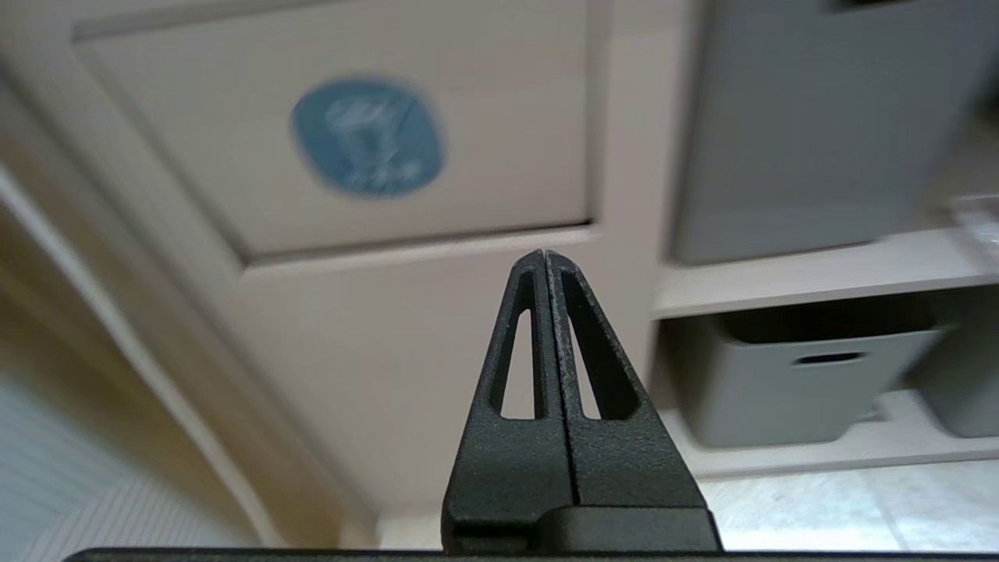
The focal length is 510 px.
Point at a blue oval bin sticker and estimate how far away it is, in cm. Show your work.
Pixel: (366, 136)
Edges: (343, 79), (395, 196)
Size in the image = √((395 - 343)² + (196 - 79)²) = 128 px
True size ≈ 9.2 cm
Distance from the camera = focal length × true size / size in the image = 510 × 9.2 / 128 = 36.7 cm
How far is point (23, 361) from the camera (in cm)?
38.2
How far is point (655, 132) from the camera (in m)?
0.340
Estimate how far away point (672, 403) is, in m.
0.840
